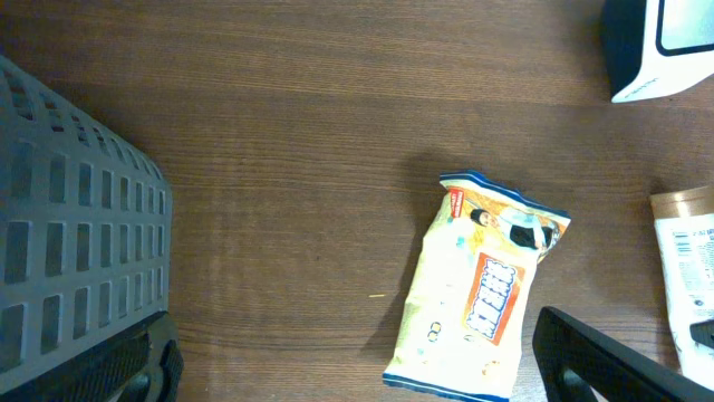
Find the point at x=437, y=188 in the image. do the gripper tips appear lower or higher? lower
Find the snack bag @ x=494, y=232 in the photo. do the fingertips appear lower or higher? lower
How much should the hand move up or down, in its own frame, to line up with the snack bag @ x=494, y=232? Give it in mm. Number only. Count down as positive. 102
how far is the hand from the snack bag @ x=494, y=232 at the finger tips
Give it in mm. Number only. 274
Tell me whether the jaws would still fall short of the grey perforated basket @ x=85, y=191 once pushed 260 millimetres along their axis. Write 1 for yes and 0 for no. 0
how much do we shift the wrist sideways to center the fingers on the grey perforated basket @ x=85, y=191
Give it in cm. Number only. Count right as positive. -15.4
